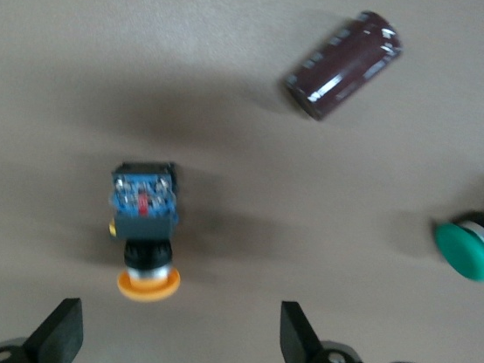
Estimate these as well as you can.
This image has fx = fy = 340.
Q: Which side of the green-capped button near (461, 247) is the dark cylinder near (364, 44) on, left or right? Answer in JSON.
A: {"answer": "left"}
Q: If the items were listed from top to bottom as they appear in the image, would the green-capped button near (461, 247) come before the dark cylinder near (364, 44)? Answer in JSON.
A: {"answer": "no"}
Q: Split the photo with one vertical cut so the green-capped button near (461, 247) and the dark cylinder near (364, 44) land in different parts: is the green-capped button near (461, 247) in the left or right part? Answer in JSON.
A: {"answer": "right"}
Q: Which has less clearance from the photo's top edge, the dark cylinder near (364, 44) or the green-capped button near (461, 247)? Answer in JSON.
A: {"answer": "the dark cylinder"}
